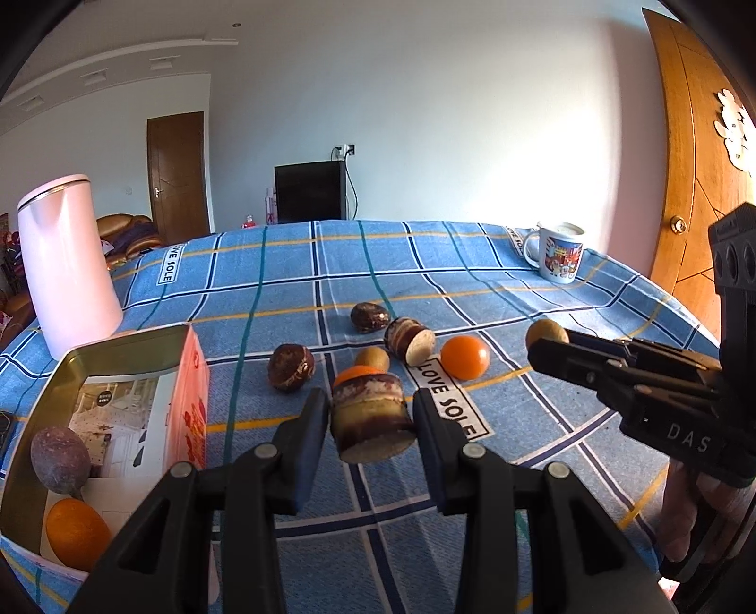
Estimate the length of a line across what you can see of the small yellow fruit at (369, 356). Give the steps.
True span ≈ 2.4 cm
Edge pixels: (358, 354), (389, 361)
Span in pixels = √((389 − 358)² + (361 − 354)²) = 32 px
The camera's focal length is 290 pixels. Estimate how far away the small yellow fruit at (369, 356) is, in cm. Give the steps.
Distance from the camera = focal length × true span ÷ span in pixels = 290 × 2.4 ÷ 32 = 21.8 cm
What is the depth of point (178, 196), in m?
3.175
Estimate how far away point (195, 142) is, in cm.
299.6
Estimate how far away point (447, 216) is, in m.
1.337
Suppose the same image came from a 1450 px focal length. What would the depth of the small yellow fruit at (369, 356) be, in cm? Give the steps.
Distance from the camera = focal length × true span ÷ span in pixels = 1450 × 2.4 ÷ 32 = 108.8 cm
